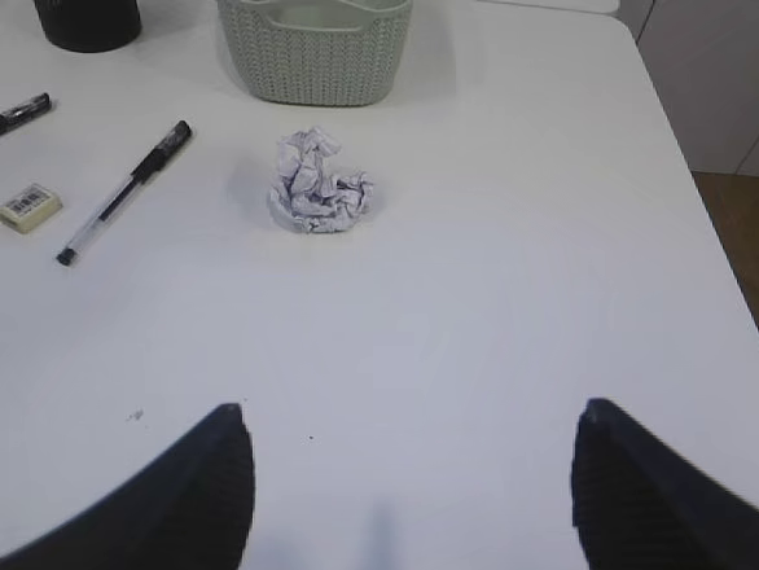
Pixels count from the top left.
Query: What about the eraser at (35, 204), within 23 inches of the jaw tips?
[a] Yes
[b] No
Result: [a] Yes
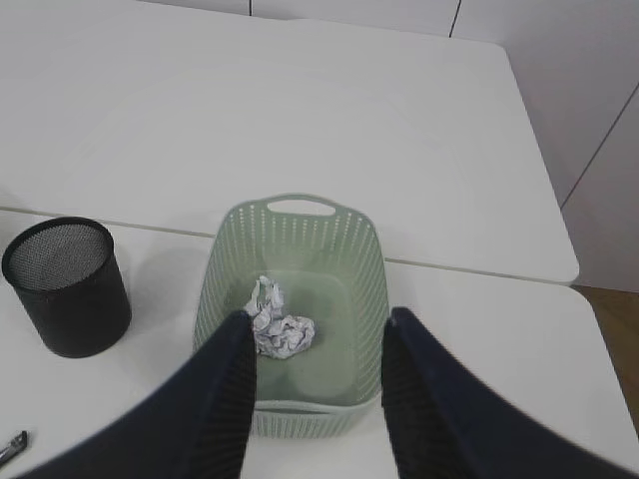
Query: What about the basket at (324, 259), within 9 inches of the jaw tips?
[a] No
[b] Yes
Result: [a] No
